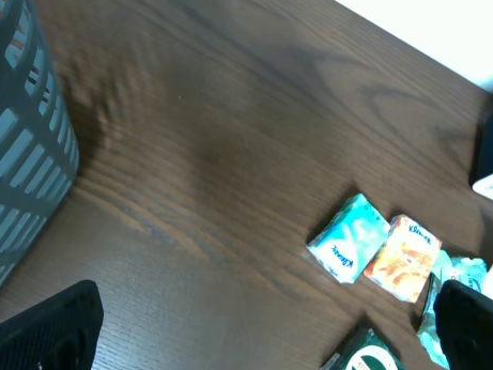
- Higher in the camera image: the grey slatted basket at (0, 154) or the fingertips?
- the grey slatted basket at (0, 154)
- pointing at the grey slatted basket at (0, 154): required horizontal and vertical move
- left by 12.6 cm, up by 1.0 cm
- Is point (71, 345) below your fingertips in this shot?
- yes
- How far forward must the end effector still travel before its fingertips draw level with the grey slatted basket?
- 8.2 cm
